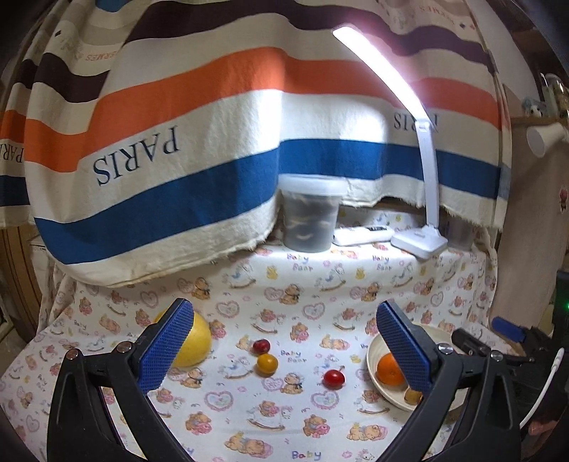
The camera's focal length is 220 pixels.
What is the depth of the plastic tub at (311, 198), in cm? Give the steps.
Real size ~ 11.0 cm
Opposite edges: (310, 252), (313, 175)
Size in pixels = sqrt((313 - 310)**2 + (252 - 175)**2) = 77 px
Depth = focal length * real size / size in pixels = 220 * 11.0 / 77 = 31.4 cm
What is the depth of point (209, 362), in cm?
26.3
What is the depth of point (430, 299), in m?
0.350
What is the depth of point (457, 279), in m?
0.345
